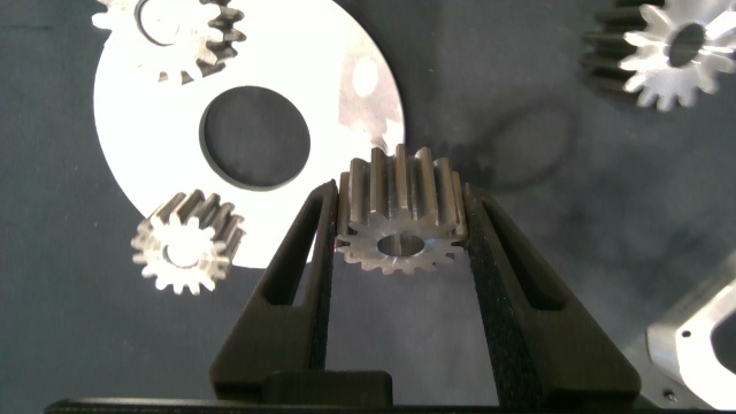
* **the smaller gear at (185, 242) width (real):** 40 millimeters
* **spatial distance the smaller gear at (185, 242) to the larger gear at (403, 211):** 106 millimeters
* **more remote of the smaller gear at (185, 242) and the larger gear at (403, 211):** the smaller gear
